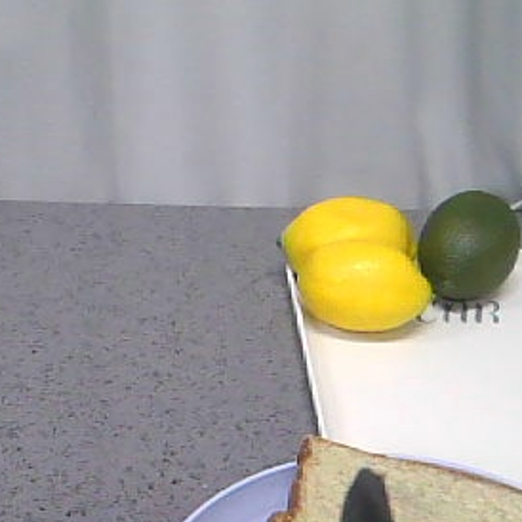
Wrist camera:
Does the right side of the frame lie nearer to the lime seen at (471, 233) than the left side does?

yes

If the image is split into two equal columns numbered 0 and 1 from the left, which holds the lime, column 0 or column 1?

column 1

